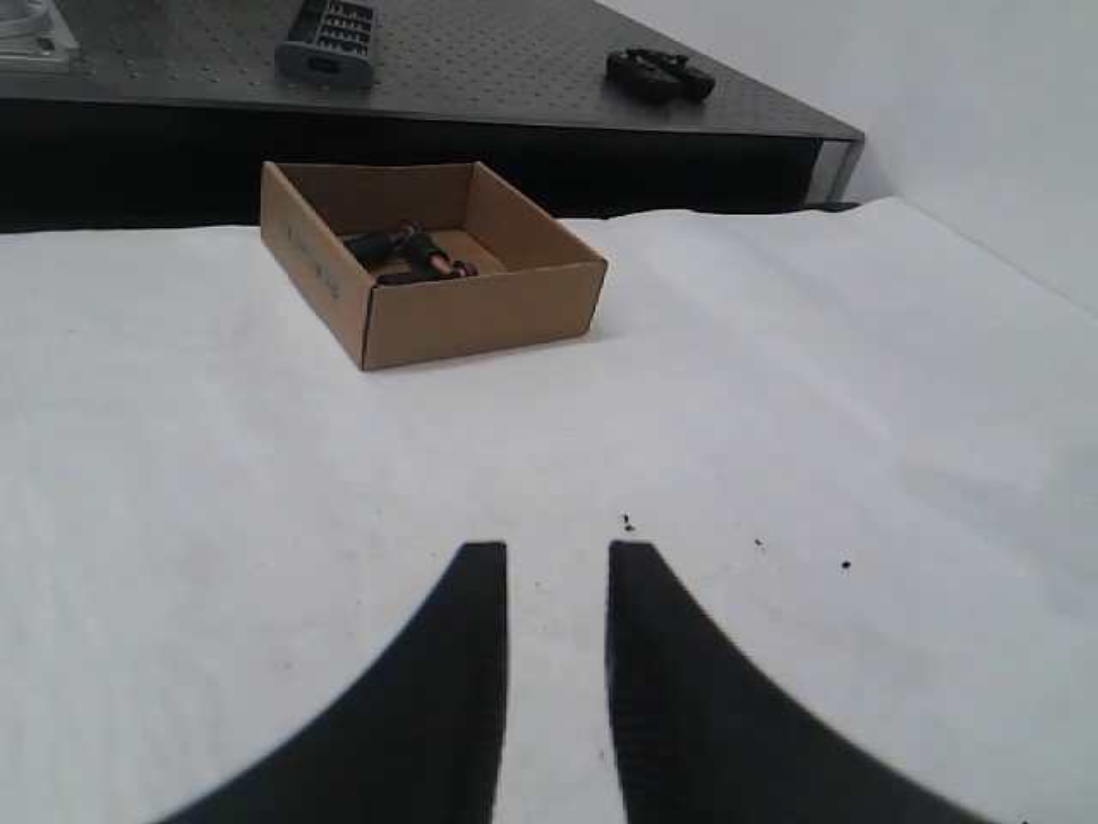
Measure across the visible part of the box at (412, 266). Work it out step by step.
Physical size: about 18.4 cm
Opposite edges: (282, 266), (606, 266)
Apparent size = 606 - 282 = 324 px
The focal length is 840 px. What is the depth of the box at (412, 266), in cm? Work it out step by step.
Depth = focal length * physical size / apparent size = 840 * 18.4 / 324 = 47.7 cm
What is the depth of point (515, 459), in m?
0.39
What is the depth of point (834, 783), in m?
0.06
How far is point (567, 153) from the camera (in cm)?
69.7
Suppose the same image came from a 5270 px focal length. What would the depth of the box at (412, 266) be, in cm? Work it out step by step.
Depth = focal length * physical size / apparent size = 5270 * 18.4 / 324 = 299.3 cm
